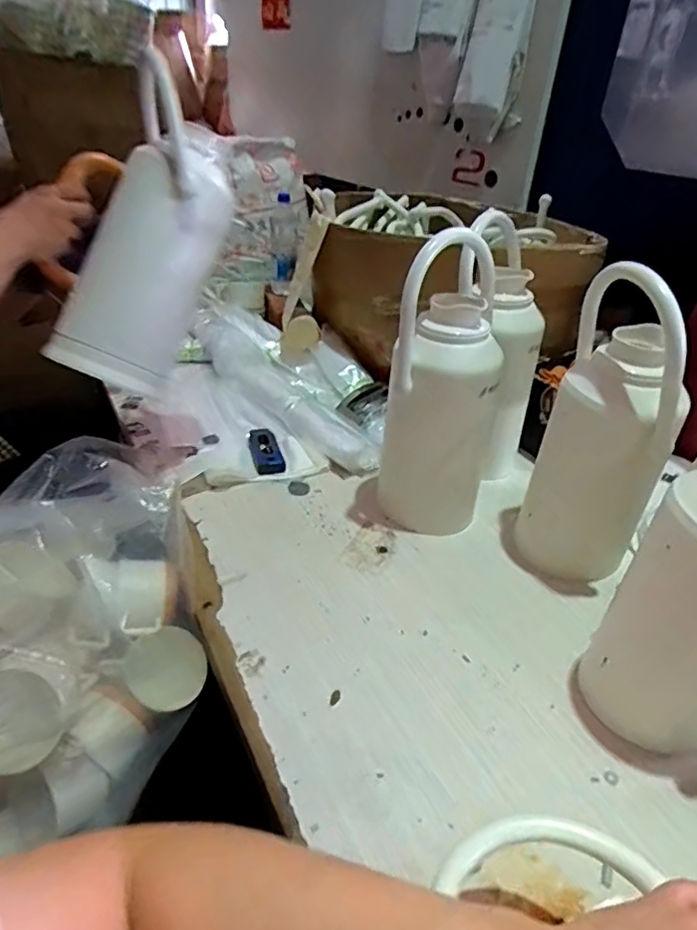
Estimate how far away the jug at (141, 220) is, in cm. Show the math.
Edges: (163, 59), (62, 366)
Real span across the line of sight ≈ 47.8 cm
Span in the image = √((163 - 62)² + (366 - 59)²) = 323 px
Focal length ≈ 570 px
Distance from the camera = focal length · real span / span in the image = 570 · 47.8 / 323 = 84.4 cm
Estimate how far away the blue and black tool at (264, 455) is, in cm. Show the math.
Edges: (258, 429), (273, 475)
Real span across the line of sight ≈ 9.2 cm
Span in the image = √((273 - 258)² + (475 - 429)²) = 48 px
Distance from the camera = focal length · real span / span in the image = 570 · 9.2 / 48 = 109.2 cm
